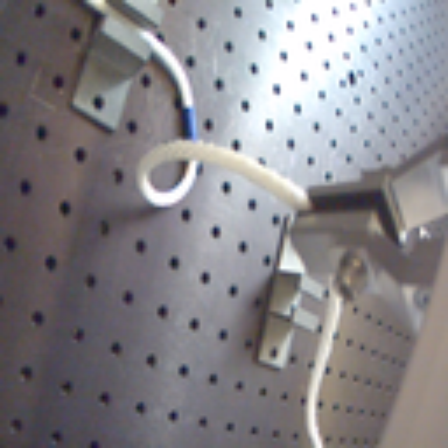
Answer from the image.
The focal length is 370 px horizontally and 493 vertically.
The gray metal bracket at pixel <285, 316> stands 2.9 centimetres high.
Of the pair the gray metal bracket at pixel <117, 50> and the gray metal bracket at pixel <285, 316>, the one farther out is the gray metal bracket at pixel <285, 316>.
